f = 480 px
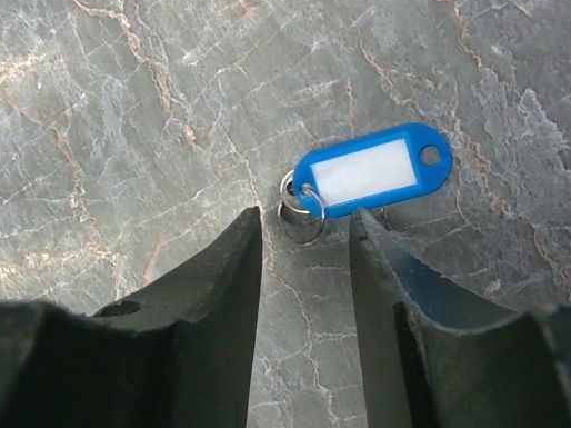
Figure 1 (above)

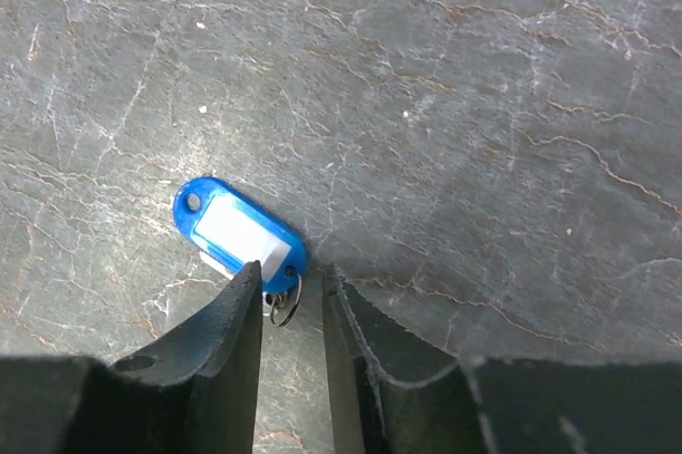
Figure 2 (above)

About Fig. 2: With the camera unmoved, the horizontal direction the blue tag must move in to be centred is right.
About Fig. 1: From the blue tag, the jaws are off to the left as seen in the photo.
